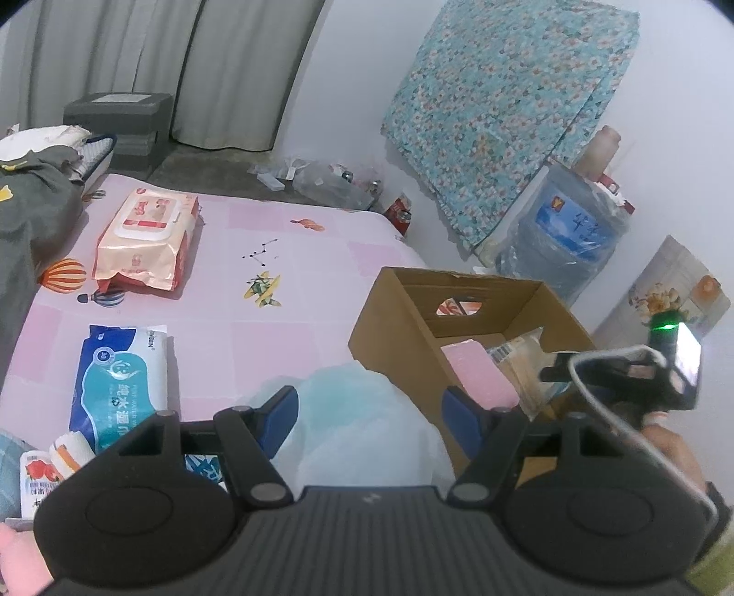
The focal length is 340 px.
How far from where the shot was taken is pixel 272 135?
6.683 ft

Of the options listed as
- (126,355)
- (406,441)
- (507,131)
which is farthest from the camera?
(507,131)

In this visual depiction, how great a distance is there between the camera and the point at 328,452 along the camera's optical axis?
0.620 ft

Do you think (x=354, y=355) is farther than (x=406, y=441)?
Yes

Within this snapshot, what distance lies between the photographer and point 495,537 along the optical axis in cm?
4.6

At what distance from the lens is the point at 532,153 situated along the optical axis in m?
1.031

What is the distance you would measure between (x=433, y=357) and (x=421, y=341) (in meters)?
0.020

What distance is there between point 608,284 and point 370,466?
948mm

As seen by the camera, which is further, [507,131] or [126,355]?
[507,131]

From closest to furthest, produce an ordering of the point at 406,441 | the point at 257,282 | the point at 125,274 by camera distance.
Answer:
1. the point at 406,441
2. the point at 125,274
3. the point at 257,282

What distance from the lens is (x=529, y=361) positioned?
0.438 meters

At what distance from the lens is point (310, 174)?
5.883 ft

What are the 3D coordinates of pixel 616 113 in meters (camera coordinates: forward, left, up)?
(0.724, -0.773, 0.626)

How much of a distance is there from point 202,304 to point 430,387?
0.273 metres

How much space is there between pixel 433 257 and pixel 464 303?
118.3 centimetres

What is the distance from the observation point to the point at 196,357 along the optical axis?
31.5 cm

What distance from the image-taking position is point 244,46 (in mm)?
1528

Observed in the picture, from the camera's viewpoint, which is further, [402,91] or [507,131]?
[402,91]

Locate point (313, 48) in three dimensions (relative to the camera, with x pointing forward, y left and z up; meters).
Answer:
(1.523, 0.333, 1.526)

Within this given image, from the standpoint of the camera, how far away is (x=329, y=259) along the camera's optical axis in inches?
20.82

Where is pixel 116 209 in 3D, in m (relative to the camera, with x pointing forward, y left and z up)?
(0.404, 0.394, 0.159)

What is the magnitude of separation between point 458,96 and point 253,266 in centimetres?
141.8

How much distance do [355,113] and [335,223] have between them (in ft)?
5.276
